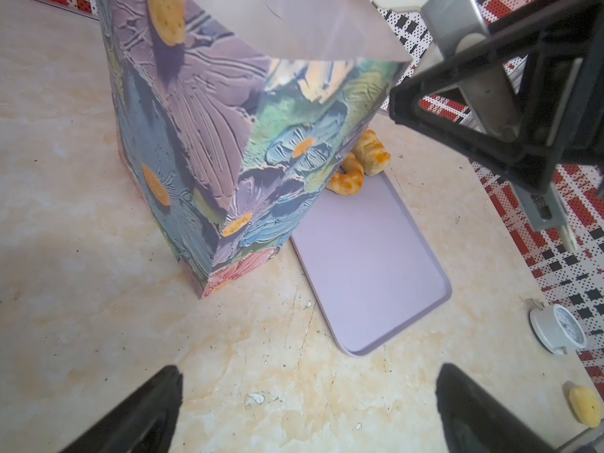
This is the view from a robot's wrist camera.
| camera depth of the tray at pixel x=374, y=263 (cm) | 43.0 |
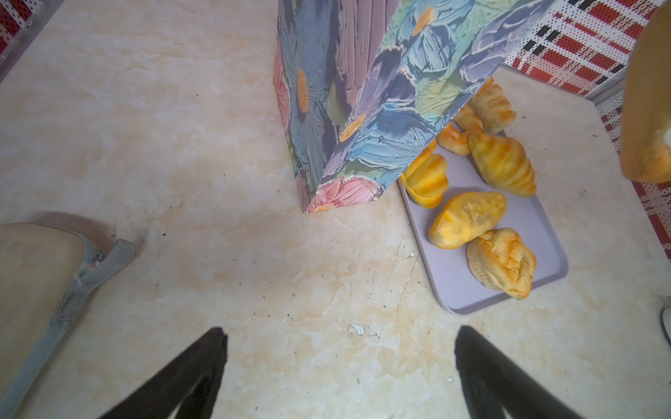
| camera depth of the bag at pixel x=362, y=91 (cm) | 13.8 |
